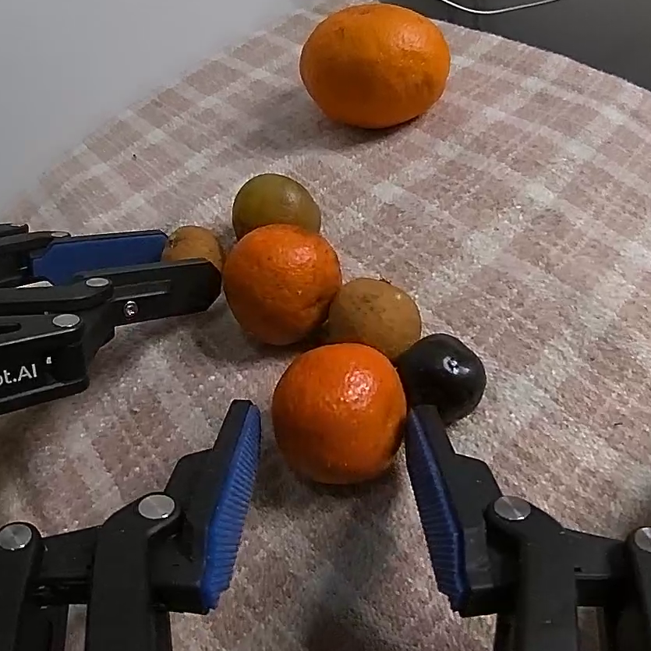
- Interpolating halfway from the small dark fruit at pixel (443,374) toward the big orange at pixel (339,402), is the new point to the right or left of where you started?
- left
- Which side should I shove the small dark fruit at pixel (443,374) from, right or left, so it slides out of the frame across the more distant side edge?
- right
